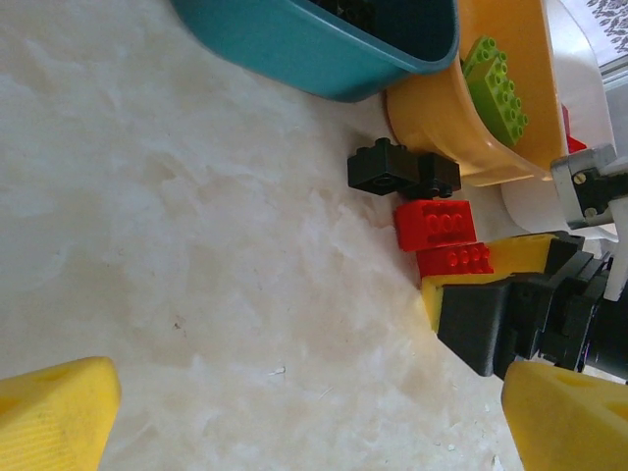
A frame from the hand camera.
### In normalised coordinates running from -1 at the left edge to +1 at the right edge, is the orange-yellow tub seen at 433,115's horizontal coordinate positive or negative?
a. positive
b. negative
a. positive

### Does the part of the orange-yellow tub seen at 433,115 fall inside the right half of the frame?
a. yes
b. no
a. yes

